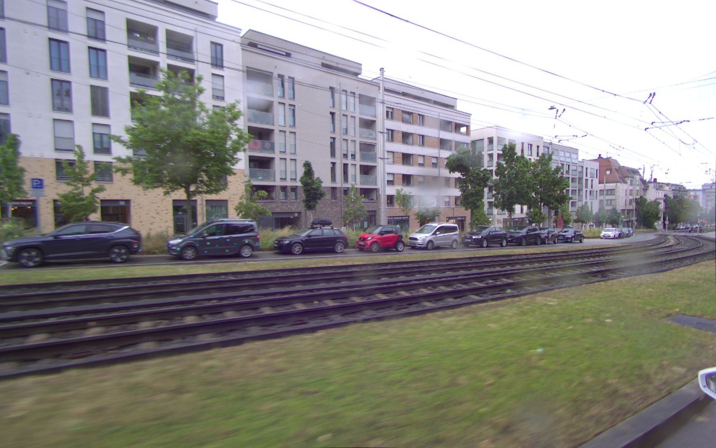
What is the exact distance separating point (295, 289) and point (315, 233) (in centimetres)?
1255

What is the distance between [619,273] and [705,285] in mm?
2023

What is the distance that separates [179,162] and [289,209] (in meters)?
23.9

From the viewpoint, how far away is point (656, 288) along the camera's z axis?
757 centimetres

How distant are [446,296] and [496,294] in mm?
989

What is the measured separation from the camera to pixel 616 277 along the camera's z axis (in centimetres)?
907

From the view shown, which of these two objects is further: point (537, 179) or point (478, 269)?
point (537, 179)

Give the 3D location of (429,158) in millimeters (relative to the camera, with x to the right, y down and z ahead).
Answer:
(10559, -10039, 56257)

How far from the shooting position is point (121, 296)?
23.8 ft

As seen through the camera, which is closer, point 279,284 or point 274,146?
point 279,284

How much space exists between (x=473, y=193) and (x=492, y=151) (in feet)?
135

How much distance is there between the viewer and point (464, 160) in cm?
3127

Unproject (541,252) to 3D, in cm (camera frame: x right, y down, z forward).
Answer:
(915, 127, 1855)

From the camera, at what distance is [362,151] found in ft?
157

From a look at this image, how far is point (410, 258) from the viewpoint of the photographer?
47.4ft

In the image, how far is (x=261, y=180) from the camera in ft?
127

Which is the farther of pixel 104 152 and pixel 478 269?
pixel 104 152

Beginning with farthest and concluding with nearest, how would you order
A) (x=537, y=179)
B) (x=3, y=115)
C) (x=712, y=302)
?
1. (x=537, y=179)
2. (x=3, y=115)
3. (x=712, y=302)

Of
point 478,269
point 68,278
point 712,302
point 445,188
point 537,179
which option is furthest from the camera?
point 445,188

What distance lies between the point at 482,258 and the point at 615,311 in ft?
32.9

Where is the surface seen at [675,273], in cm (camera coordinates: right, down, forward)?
(854, 122, 996)

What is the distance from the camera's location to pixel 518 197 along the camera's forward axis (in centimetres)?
3569

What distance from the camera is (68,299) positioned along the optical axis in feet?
26.1
